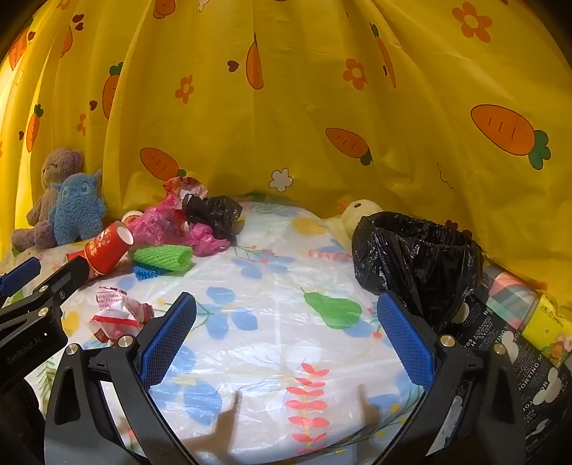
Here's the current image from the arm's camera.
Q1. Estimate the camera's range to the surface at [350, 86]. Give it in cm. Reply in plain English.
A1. About 43.4 cm.

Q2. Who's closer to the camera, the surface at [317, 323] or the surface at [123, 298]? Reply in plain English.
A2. The surface at [123, 298], by the look of it.

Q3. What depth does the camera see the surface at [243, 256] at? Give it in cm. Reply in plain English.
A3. Close to 39.1 cm.

